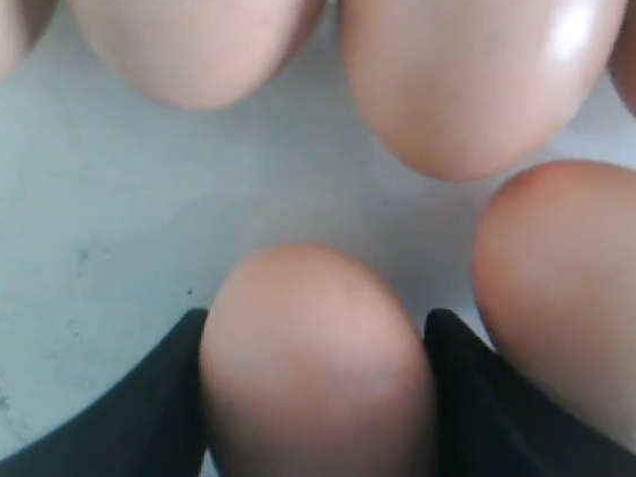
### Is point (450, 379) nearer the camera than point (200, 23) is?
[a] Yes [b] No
[b]

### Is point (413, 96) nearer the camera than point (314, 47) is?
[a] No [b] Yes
[b]

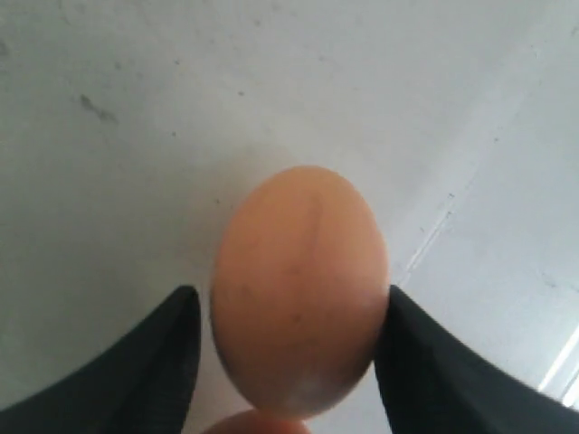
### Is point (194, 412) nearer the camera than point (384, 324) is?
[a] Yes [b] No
[b]

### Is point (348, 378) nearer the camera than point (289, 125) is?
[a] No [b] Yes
[b]

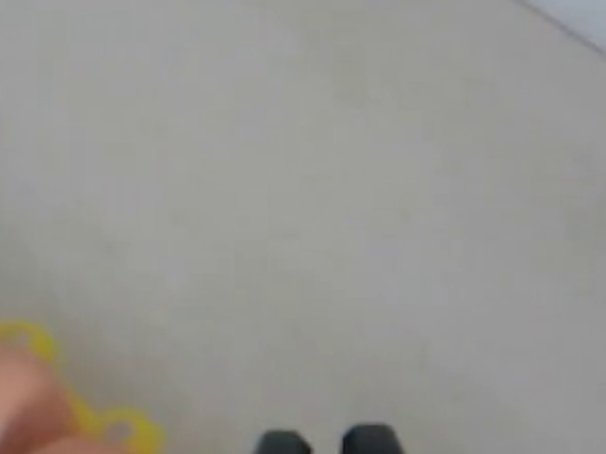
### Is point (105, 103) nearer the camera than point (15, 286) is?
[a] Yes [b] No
[b]

